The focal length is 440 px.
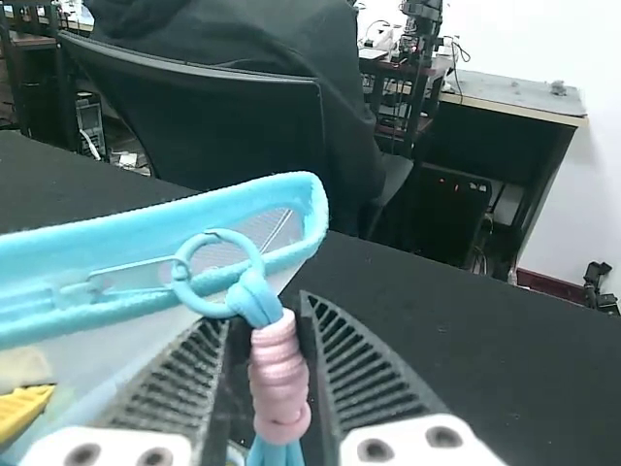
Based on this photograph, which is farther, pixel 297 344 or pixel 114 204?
pixel 114 204

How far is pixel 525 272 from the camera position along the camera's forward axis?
1.687m

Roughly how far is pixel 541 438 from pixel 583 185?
1.463 meters

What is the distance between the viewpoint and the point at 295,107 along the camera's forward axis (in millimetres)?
569

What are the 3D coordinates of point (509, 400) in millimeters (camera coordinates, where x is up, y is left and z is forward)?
(-117, -140, 299)

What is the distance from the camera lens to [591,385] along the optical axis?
31.4cm

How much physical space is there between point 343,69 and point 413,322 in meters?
0.391

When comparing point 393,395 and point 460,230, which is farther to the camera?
point 460,230

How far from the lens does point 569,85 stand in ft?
4.619

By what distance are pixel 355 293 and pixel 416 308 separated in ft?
0.172

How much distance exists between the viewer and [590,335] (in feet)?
1.175

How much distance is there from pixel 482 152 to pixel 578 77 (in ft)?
1.198

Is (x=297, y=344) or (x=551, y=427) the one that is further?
(x=551, y=427)

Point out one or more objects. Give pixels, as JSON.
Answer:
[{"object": "blue ring", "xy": [215, 267]}]

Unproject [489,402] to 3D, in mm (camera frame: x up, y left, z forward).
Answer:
(-117, -125, 296)

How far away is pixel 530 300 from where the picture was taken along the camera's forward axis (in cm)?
39.0

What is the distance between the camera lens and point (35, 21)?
1.664 m

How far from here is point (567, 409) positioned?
0.296 metres
